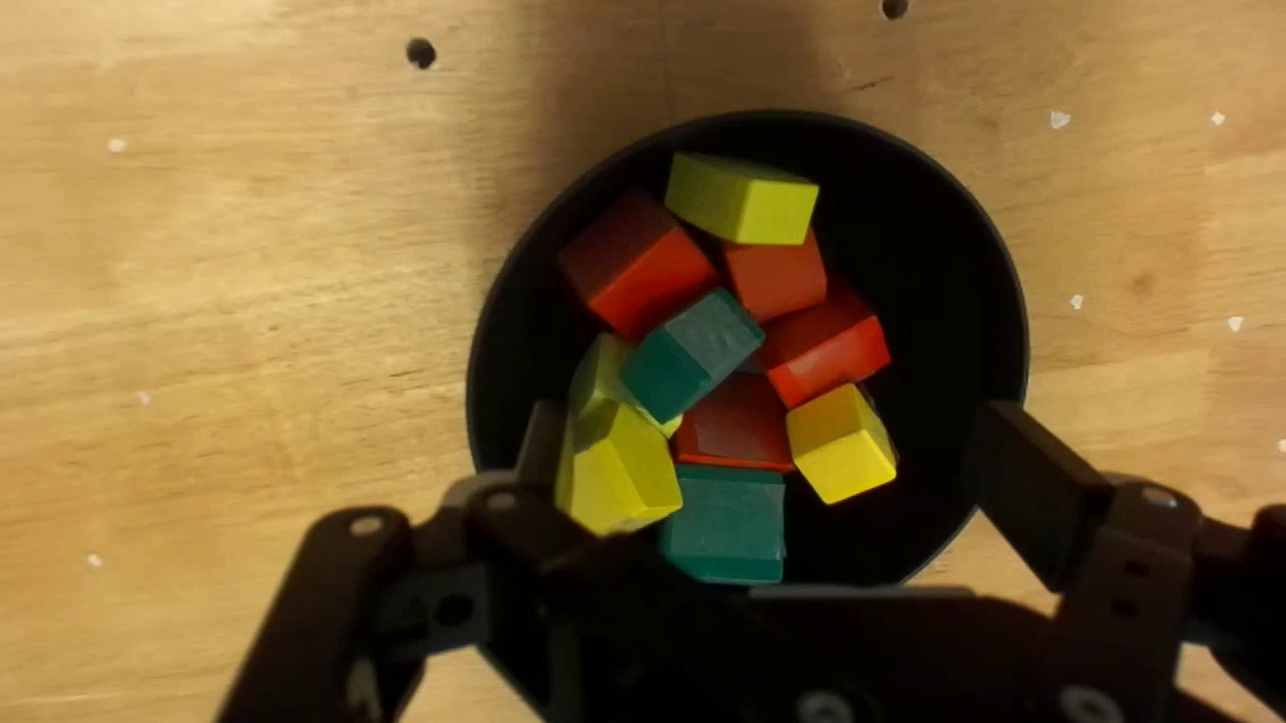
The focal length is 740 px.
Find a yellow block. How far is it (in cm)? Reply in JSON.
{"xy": [841, 448], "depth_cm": 23.2}
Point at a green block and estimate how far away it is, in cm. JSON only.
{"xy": [694, 349], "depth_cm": 21.9}
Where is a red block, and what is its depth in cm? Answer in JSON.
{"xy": [636, 267], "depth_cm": 22.4}
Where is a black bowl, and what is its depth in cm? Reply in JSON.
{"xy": [908, 239], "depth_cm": 23.9}
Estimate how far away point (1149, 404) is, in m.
0.312
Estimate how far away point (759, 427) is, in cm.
25.5
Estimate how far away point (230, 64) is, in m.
0.235
